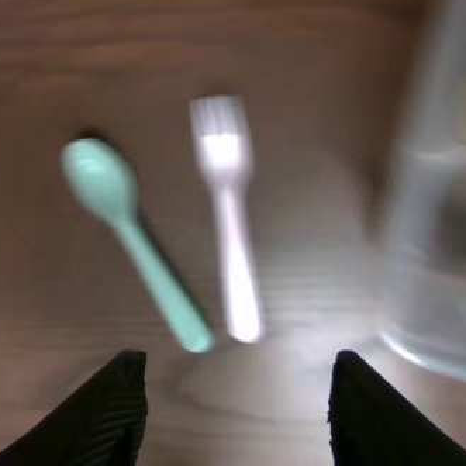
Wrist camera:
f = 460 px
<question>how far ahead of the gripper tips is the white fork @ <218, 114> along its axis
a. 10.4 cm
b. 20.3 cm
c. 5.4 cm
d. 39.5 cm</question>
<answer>b</answer>
